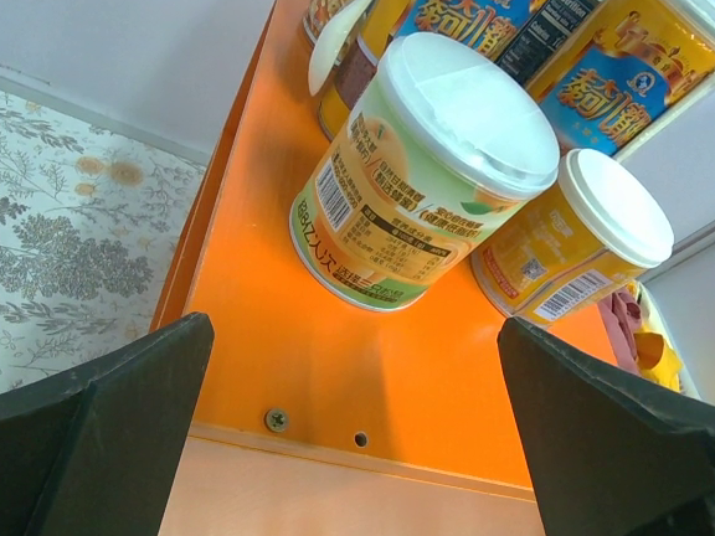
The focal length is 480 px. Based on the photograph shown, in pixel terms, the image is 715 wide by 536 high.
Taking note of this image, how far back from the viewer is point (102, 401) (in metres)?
0.09

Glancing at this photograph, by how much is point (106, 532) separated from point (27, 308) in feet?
1.51

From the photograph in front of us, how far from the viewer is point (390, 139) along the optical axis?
15.4cm

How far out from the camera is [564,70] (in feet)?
0.80

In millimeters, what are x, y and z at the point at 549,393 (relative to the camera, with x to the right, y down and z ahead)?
(43, 28, 108)

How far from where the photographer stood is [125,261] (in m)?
0.54

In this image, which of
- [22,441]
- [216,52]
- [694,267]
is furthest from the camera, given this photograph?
[694,267]

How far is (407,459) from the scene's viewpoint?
0.17 m

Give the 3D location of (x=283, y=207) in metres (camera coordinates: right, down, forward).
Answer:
(-0.033, -0.027, 0.214)

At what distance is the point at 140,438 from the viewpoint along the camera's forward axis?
10.7 cm

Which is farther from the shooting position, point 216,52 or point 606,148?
point 216,52

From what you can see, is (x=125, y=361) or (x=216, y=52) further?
(x=216, y=52)

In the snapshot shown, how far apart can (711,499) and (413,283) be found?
0.14m

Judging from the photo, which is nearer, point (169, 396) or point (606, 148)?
point (169, 396)

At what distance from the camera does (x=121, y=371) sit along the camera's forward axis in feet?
0.33

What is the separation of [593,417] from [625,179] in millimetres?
184

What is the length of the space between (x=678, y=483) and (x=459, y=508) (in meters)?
0.17

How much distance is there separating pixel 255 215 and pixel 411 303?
7.8 cm

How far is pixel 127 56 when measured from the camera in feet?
1.92

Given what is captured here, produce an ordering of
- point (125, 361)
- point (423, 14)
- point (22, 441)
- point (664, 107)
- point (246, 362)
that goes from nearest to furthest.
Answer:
point (22, 441) → point (125, 361) → point (246, 362) → point (423, 14) → point (664, 107)

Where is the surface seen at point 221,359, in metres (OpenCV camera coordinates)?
(-0.045, 0.030, 0.161)

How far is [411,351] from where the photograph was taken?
20.5cm

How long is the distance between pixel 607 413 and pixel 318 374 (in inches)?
4.39
